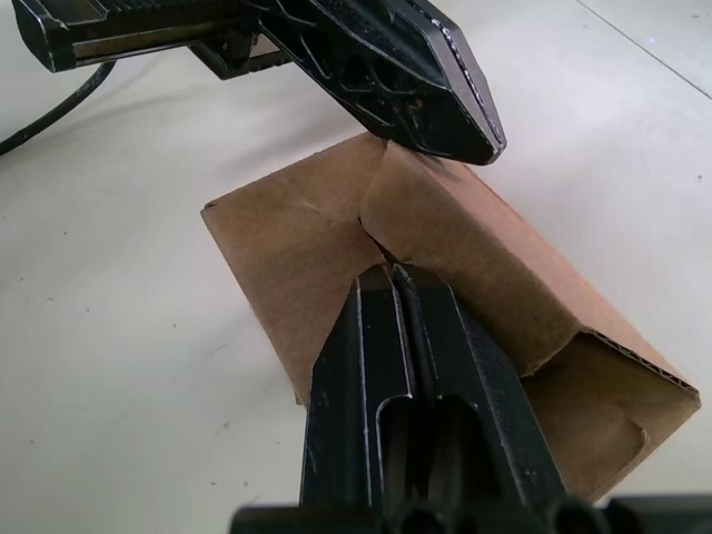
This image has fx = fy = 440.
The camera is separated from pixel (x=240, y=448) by 130mm.
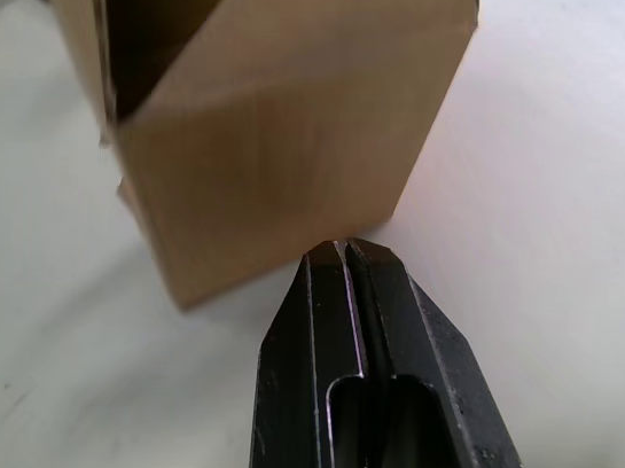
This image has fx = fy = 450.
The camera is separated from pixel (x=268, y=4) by 60mm.
